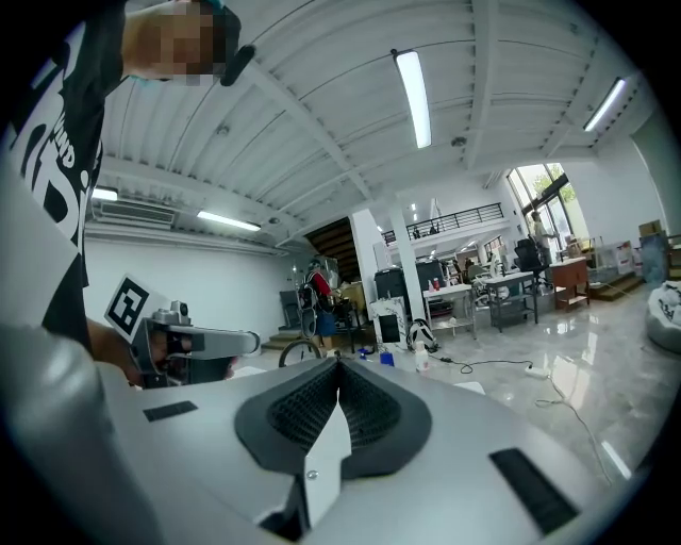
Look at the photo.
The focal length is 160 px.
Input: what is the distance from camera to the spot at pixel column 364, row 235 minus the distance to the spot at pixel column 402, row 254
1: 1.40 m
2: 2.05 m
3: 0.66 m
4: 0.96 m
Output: 4
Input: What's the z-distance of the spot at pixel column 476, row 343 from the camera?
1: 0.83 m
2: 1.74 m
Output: 2
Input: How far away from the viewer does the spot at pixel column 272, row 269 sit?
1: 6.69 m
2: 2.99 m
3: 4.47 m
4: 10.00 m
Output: 3
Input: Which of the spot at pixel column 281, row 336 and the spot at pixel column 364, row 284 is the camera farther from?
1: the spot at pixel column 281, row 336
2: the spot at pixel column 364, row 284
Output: 1
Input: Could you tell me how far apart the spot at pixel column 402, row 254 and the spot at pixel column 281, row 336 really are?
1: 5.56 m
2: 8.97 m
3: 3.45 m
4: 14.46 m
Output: 3
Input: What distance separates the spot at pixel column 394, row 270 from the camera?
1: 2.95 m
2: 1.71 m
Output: 1
